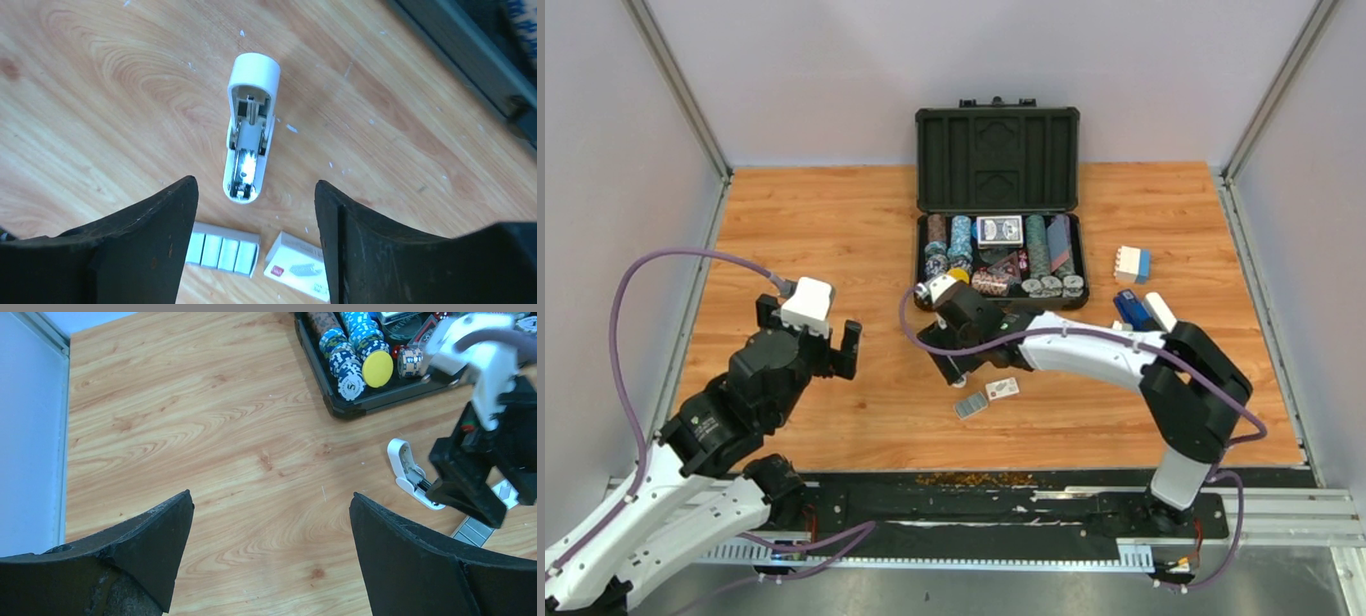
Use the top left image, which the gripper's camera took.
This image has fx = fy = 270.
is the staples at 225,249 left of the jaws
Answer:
yes
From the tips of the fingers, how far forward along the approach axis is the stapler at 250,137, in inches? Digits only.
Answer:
1.3
